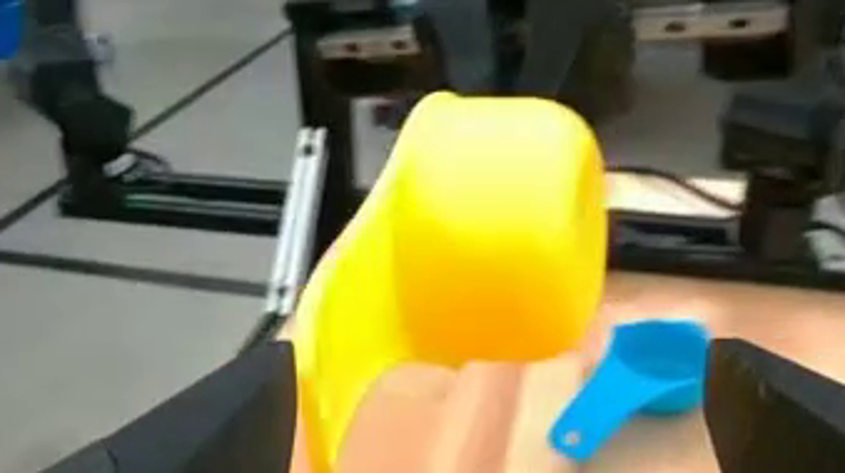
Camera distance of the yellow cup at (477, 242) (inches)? 6.6 in
